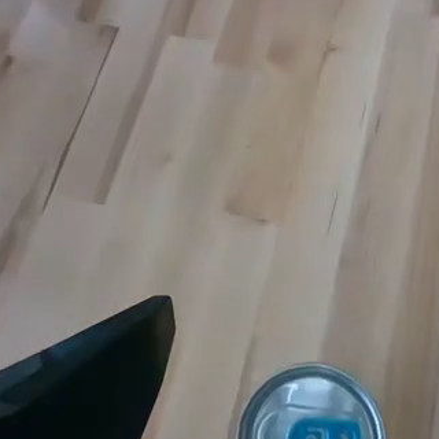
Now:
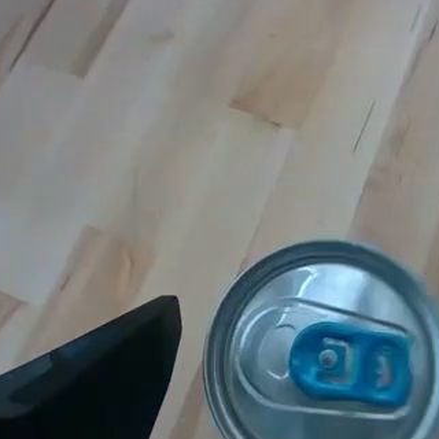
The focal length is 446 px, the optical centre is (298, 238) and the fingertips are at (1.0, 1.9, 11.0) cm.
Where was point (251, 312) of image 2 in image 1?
[262, 416]
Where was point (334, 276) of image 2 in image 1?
[310, 386]
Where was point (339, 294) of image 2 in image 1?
[314, 398]
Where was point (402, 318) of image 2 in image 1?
[354, 408]
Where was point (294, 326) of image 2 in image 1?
[288, 423]
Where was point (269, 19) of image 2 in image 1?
[245, 133]
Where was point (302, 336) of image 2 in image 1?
[293, 429]
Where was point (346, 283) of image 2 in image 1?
[318, 390]
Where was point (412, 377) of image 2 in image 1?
out of view
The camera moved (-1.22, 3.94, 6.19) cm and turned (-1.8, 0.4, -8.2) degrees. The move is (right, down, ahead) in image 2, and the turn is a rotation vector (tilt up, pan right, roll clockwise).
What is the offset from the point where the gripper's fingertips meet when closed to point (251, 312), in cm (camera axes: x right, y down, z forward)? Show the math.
Match in image 1: (262, 416)
Lens distortion: small
Without the rotation = (262, 416) rotated by (1.8, -0.4, 8.2) degrees = (236, 393)
Shift in y = 393 − 312 = 81 px
Pixels from centre = 393 − 238 = 155 px
Depth = (focal length × move down − pixels from centre × move ahead) ÷ shift = (446 × 3.94 − 155 × 6.19) ÷ 81 = (1757.24 − 959.45) ÷ 81 = 797.79 ÷ 81 = 9.8 cm
Right of the camera = (x − centre x) × depth ÷ focal length = (251 − 298) × 9.8 ÷ 446 = -1.0 cm
Down from the camera = (y − centre y) × depth ÷ focal length = (312 − 238) × 9.8 ÷ 446 = 1.6 cm
Offset = (right, down, depth) − fingertips = (-1.0, 1.6, 9.8) − (1.0, 1.9, 11.0) = (-2.0, -0.3, -1.2) cm
Between the fingers? maybe
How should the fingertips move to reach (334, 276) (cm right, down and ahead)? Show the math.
Match in image 1: (310, 386)
Lens distortion: small
Without the rotation = (310, 386) rotated by (1.8, -0.4, 8.2) degrees = (287, 371)
Shift in y = 371 − 276 = 95 px
Pixels from centre = 371 − 238 = 133 px
Depth = (focal length × move down − pixels from centre × move ahead) ÷ shift = (446 × 3.94 − 133 × 6.19) ÷ 95 = (1757.24 − 823.27) ÷ 95 = 933.97 ÷ 95 = 9.8 cm
Right of the camera = (x − centre x) × depth ÷ focal length = (334 − 298) × 9.8 ÷ 446 = 0.8 cm
Down from the camera = (y − centre y) × depth ÷ focal length = (276 − 238) × 9.8 ÷ 446 = 0.8 cm
Offset = (right, down, depth) − fingertips = (0.8, 0.8, 9.8) − (1.0, 1.9, 11.0) = (-0.2, -1.1, -1.2) cm
Between the fingers? maybe
